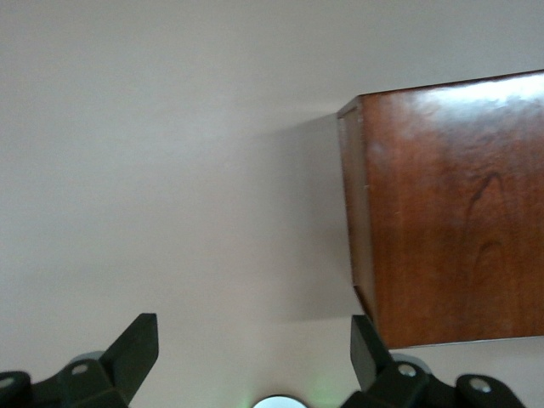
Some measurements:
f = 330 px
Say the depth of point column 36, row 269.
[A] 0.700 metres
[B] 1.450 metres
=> [A] 0.700 metres
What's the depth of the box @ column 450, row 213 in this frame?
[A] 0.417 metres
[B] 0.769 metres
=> [A] 0.417 metres
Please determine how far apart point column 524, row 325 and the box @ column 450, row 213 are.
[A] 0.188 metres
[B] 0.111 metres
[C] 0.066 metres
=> [A] 0.188 metres
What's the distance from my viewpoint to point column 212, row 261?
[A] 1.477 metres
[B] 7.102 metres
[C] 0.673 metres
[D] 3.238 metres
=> [C] 0.673 metres
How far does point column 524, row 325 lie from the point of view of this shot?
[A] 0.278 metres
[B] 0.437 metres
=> [B] 0.437 metres
